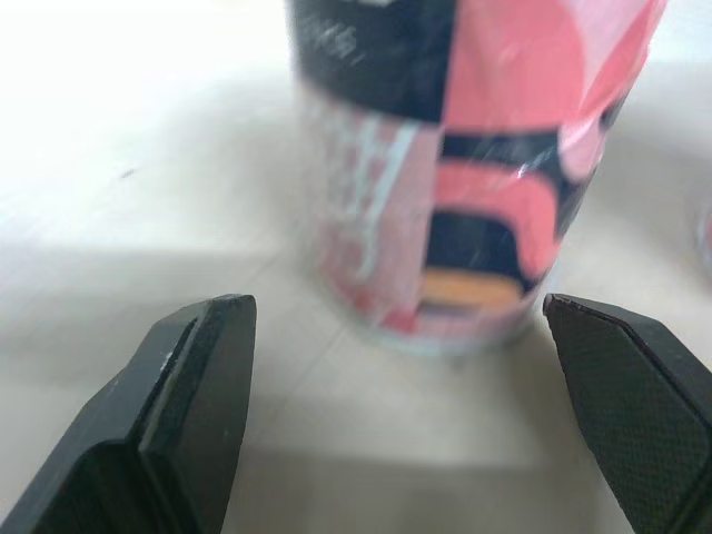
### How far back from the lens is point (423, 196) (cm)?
Looks like 7.0 cm.

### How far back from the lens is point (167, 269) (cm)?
Looks like 12.2 cm.

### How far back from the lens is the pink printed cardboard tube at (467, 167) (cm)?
Looks like 6.5 cm.

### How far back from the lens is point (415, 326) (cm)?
Looks like 9.6 cm.

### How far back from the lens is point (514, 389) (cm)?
Looks like 9.5 cm.

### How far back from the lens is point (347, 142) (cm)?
Looks like 7.0 cm.

